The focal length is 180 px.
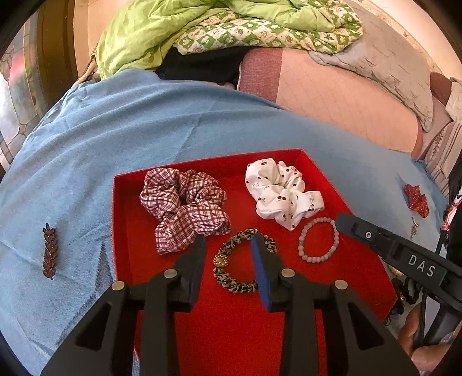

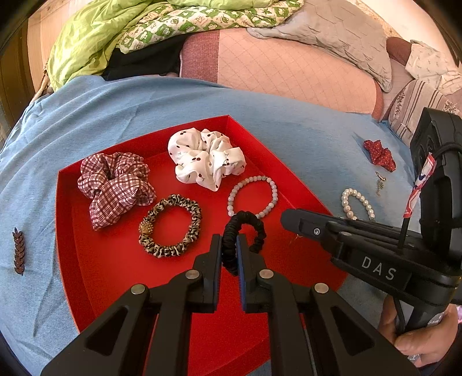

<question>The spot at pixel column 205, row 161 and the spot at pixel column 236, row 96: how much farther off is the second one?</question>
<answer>20.5 cm</answer>
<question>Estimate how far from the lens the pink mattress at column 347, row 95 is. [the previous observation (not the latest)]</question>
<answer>37.6 cm</answer>
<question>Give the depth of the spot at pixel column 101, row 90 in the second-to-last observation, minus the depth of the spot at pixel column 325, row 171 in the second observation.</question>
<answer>6.9 cm</answer>
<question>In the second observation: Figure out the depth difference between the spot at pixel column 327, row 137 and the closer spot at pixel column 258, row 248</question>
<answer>16.7 cm</answer>
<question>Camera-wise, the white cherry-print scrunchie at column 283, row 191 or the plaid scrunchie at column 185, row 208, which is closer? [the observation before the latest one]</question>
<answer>the plaid scrunchie</answer>
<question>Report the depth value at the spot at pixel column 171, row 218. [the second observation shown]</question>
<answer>16.0 cm</answer>
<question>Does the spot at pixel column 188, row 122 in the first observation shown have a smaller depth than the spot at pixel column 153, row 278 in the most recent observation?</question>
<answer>nope</answer>
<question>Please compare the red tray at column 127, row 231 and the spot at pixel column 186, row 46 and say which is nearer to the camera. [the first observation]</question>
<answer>the red tray at column 127, row 231</answer>
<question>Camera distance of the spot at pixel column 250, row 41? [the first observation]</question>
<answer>33.3 cm</answer>
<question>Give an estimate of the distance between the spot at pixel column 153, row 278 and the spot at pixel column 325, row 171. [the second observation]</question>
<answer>26.7 cm</answer>
